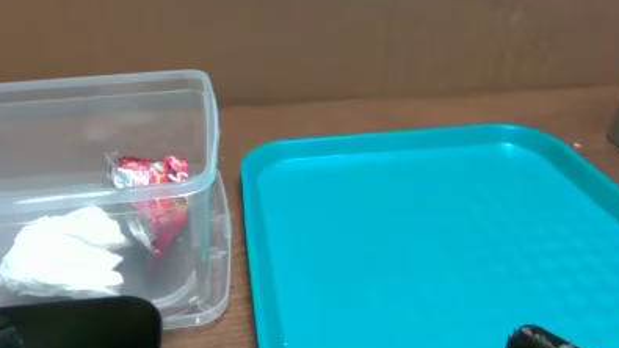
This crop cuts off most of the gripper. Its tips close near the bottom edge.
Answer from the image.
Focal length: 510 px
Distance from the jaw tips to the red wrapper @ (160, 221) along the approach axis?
About 17.1cm
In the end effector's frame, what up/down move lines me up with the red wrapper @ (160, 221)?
Down 8.2cm
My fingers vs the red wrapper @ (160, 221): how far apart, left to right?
Left 5.8cm
